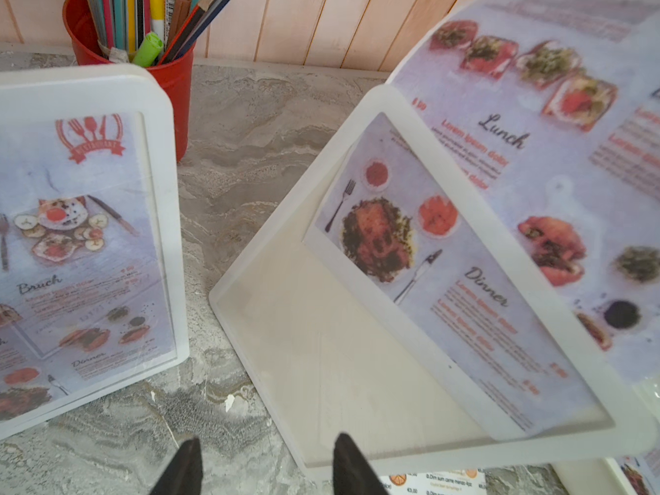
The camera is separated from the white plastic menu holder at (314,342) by 21.5 centimetres.
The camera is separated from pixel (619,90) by 12.5 centimetres.
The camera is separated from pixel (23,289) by 12.3 centimetres.
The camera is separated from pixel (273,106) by 41.4 centimetres.
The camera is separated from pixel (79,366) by 18.1 centimetres.
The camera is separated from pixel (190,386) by 25.3 centimetres.
